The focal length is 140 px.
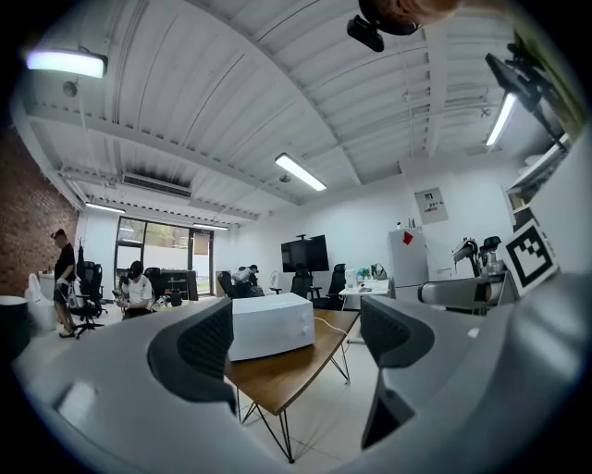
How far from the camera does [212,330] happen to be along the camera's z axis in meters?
0.058

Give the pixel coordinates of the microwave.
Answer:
(269,326)

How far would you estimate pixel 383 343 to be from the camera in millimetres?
56

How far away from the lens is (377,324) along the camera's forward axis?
63mm

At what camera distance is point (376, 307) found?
0.065m

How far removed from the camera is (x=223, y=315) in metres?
0.069

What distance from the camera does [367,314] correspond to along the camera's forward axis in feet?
0.241

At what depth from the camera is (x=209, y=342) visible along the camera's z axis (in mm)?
54
